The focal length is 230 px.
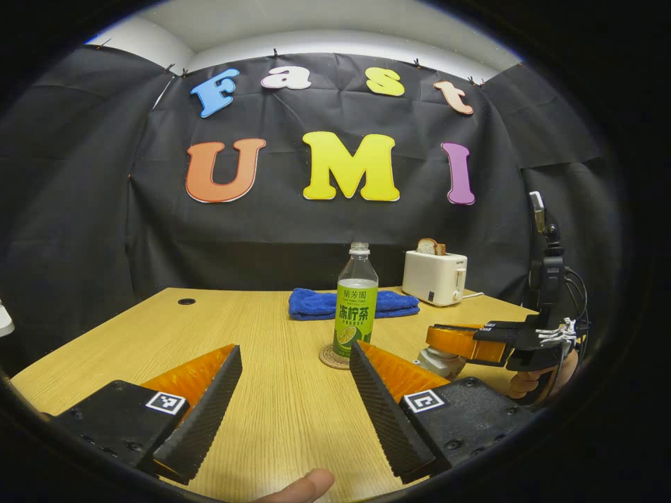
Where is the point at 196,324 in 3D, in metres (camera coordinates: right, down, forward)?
(-0.282, 0.175, 0.373)

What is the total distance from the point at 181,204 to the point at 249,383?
688 millimetres

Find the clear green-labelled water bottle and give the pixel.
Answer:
[356, 302]

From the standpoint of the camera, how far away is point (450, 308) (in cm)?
55.3

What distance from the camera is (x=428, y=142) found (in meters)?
0.780

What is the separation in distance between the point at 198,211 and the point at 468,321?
875mm

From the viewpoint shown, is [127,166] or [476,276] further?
[476,276]

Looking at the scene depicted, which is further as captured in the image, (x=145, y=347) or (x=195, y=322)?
(x=195, y=322)

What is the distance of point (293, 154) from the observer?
695 mm

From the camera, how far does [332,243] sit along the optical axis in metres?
0.713

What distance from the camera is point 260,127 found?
2.227ft

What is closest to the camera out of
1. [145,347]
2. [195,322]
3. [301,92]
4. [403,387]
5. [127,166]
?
[403,387]

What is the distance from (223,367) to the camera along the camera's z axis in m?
0.095

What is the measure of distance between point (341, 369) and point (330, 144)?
74.6 centimetres

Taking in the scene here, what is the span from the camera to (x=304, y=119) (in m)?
0.692

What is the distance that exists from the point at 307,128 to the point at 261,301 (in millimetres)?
688

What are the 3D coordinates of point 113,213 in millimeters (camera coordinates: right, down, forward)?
(-743, -160, 467)

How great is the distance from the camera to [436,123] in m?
0.796
